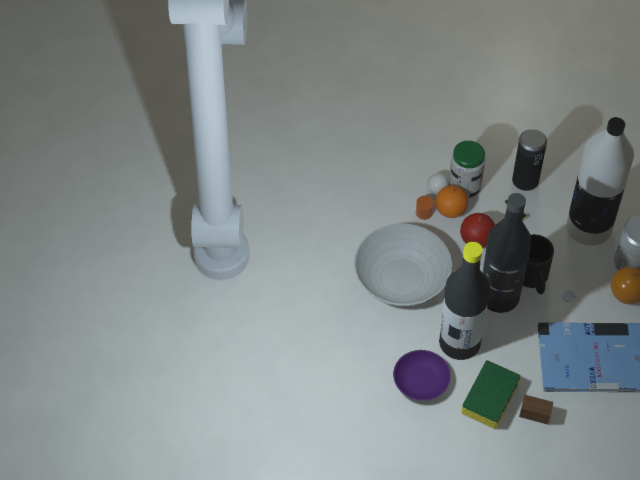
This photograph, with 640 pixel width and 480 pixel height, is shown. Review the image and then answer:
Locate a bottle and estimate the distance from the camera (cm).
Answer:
(507,257), 223.8 cm

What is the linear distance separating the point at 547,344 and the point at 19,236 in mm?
1027

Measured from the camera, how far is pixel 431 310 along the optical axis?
239.5cm

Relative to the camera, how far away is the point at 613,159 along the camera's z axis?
7.441 ft

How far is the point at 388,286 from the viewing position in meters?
2.422

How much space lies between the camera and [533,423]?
7.418 ft

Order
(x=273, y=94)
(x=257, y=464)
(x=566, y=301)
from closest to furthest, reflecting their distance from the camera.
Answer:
(x=257, y=464)
(x=566, y=301)
(x=273, y=94)

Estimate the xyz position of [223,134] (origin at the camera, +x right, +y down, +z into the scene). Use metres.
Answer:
(-0.166, -0.181, 2.218)

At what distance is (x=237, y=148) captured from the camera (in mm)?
2620

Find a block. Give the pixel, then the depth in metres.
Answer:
[536, 409], 2.240 metres

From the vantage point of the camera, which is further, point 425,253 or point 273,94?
point 273,94

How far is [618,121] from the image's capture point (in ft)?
7.354

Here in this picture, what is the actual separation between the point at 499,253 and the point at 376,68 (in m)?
0.657

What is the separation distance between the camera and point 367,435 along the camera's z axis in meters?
2.254

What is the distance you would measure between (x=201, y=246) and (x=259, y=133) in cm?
36.4

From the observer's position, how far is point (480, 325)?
225.5 cm

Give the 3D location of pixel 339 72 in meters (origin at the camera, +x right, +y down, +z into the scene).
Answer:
(0.041, -0.354, 2.731)

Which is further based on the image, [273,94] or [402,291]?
[273,94]

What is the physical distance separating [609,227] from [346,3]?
2.647ft
